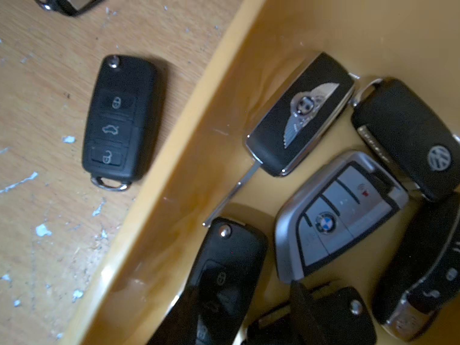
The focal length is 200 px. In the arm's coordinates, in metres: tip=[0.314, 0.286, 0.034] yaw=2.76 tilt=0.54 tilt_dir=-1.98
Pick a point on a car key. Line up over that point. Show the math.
Car key: pixel (230, 276)
Spot straight below the gripper: (240, 290)
Offset right in the image ≈ -0.005 m
Offset up in the image ≈ 0.005 m
Image right, in the arm's axes = (cos(yaw), sin(yaw)) = (cos(2.76), sin(2.76)) = (-0.928, 0.372)
Image up, in the arm's axes = (-sin(yaw), cos(yaw)) = (-0.372, -0.928)
Move = offset right * image right + offset up * image up = -0.005 * (-0.928, 0.372) + 0.005 * (-0.372, -0.928) = (0.003, -0.007) m
Target = tip + move = (0.314, 0.286) + (0.003, -0.007) = (0.317, 0.279) m
Length of the move = sqrt(0.003^2 + (-0.007)^2) = 0.008 m
Already lined up (within 0.02 m)? 0.008 < 0.02, so yes
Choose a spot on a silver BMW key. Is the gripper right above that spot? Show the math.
Silver BMW key: pixel (338, 217)
Spot straight below the gripper: (240, 290)
Offset right in the image ≈ 0.050 m
Offset up in the image ≈ 0.033 m
Image right, in the arm's axes = (cos(yaw), sin(yaw)) = (cos(2.76), sin(2.76)) = (-0.928, 0.372)
Image up, in the arm's axes = (-sin(yaw), cos(yaw)) = (-0.372, -0.928)
Move = offset right * image right + offset up * image up = 0.050 * (-0.928, 0.372) + 0.033 * (-0.372, -0.928) = (-0.059, -0.012) m
Target = tip + move = (0.314, 0.286) + (-0.059, -0.012) = (0.255, 0.274) m
Length of the move = sqrt((-0.059)^2 + (-0.012)^2) = 0.060 m
Lined up (within 0.02 m)? 0.060 >= 0.02, so no
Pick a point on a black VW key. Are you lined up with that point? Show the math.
Black VW key: pixel (410, 138)
Spot straight below the gripper: (240, 290)
Offset right in the image ≈ 0.087 m
Offset up in the image ≈ 0.071 m
Image right, in the arm's axes = (cos(yaw), sin(yaw)) = (cos(2.76), sin(2.76)) = (-0.928, 0.372)
Image up, in the arm's axes = (-sin(yaw), cos(yaw)) = (-0.372, -0.928)
Move = offset right * image right + offset up * image up = 0.087 * (-0.928, 0.372) + 0.071 * (-0.372, -0.928) = (-0.107, -0.034) m
Target = tip + move = (0.314, 0.286) + (-0.107, -0.034) = (0.207, 0.252) m
Length of the move = sqrt((-0.107)^2 + (-0.034)^2) = 0.112 m
Lined up (within 0.02 m)? 0.112 >= 0.02, so no
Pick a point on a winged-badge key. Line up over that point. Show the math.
Winged-badge key: pixel (300, 116)
Spot straight below the gripper: (240, 290)
Offset right in the image ≈ 0.029 m
Offset up in the image ≈ 0.081 m
Image right, in the arm's axes = (cos(yaw), sin(yaw)) = (cos(2.76), sin(2.76)) = (-0.928, 0.372)
Image up, in the arm's axes = (-sin(yaw), cos(yaw)) = (-0.372, -0.928)
Move = offset right * image right + offset up * image up = 0.029 * (-0.928, 0.372) + 0.081 * (-0.372, -0.928) = (-0.057, -0.064) m
Target = tip + move = (0.314, 0.286) + (-0.057, -0.064) = (0.257, 0.222) m
Length of the move = sqrt((-0.057)^2 + (-0.064)^2) = 0.086 m
Already lined up (within 0.02 m)? 0.086 >= 0.02, so no
